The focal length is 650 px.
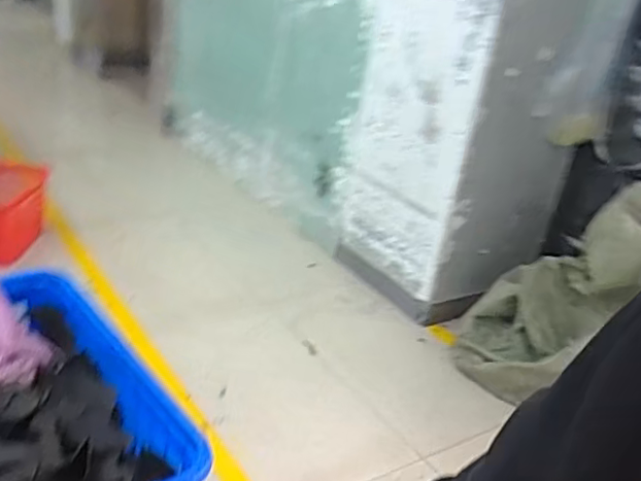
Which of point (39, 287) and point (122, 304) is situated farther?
point (122, 304)

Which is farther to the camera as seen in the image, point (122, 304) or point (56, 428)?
point (122, 304)

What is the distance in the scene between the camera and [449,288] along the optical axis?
7.149ft

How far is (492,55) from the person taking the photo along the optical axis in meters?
1.87

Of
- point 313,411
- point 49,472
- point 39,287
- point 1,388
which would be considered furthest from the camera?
point 313,411

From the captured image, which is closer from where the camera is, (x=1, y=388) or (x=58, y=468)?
(x=58, y=468)

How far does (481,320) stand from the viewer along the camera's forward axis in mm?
1950

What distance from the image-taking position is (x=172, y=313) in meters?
1.97

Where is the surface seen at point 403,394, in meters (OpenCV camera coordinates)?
(0.236, 0.442, 1.841)

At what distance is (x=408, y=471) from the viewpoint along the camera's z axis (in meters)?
1.53

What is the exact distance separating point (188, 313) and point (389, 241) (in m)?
0.73

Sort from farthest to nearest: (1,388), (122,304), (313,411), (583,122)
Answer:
(583,122) → (122,304) → (313,411) → (1,388)

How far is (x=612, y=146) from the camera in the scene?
2.12 meters

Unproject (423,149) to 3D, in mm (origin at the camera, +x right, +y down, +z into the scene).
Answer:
(323, -285, 2100)

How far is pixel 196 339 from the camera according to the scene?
1.91 meters

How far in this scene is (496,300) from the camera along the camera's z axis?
75.31 inches

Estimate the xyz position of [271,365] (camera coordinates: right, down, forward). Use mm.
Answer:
(-144, 366, 1873)

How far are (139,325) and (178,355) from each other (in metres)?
0.15

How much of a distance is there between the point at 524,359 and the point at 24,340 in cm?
132.1

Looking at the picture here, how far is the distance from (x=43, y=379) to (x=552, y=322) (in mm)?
1262

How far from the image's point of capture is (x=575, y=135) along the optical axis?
6.818 ft

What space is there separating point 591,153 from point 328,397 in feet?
3.75

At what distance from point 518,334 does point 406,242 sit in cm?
49.8
